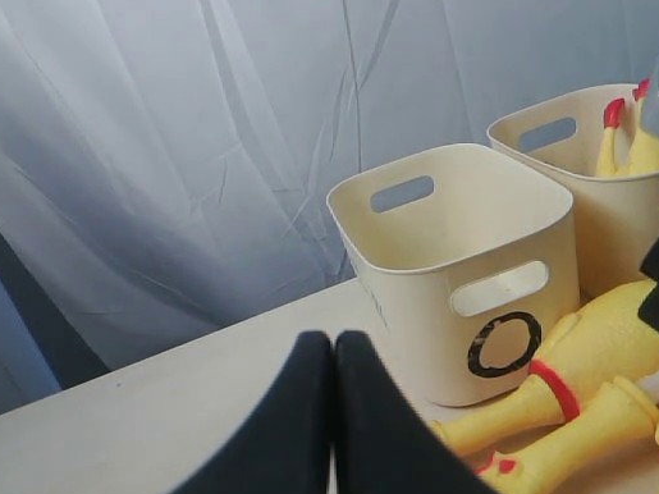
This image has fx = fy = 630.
Tell me the distance from the camera to point x=394, y=69. 83.2cm
the depth at point x=603, y=325? 46.8cm
What's the range from the camera to point x=373, y=101? 84.6cm
